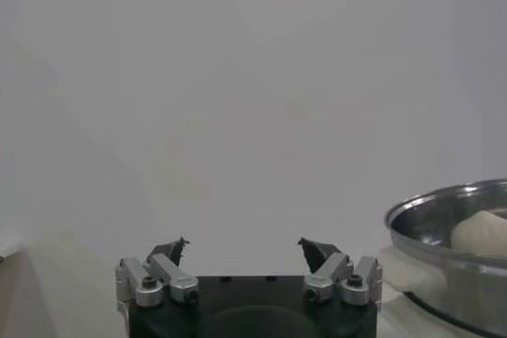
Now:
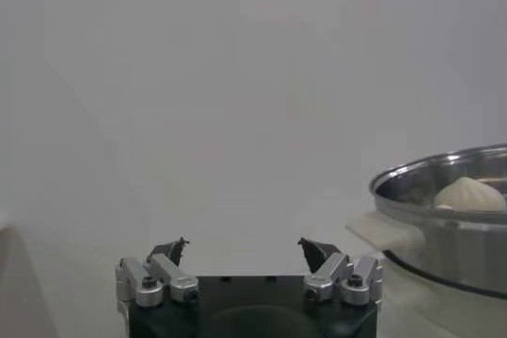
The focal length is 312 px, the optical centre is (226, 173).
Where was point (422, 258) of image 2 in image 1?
[443, 300]
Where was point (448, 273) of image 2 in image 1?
[472, 318]
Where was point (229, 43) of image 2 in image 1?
[240, 71]
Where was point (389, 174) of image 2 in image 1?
[404, 206]
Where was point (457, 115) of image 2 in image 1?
[471, 142]
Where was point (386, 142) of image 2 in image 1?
[398, 168]
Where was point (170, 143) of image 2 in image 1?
[182, 169]
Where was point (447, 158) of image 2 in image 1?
[464, 189]
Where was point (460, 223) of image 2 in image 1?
[482, 267]
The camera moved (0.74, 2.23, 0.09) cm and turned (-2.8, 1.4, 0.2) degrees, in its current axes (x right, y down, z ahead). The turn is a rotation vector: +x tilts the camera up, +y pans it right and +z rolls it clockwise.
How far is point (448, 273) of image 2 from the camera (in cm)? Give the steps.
Match in image 1: (472, 318)
Lens distortion: small
With the camera's turn undone = (472, 318) rotated by (2.8, -1.4, -0.2) degrees = (455, 297)
Disparity in y = 297 − 273 = 24 px
Pixels from centre = 297 − 173 = 124 px
Depth = (focal length × move down − pixels from centre × move ahead) / disparity = (312 × 2.23 − 124 × 0.09) / 24 = (695.76 − 11.16) / 24 = 684.6 / 24 = 28.5 cm
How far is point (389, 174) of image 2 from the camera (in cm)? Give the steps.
Match in image 1: (404, 206)
Lens distortion: small
With the camera's turn undone = (404, 206) rotated by (2.8, -1.4, -0.2) degrees = (393, 190)
Disparity in y = 190 − 174 = 16 px
Pixels from centre = 190 − 173 = 17 px
Depth = (focal length × move down − pixels from centre × move ahead) / disparity = (312 × 2.23 − 17 × 0.09) / 16 = (695.76 − 1.53) / 16 = 694.23 / 16 = 43.4 cm
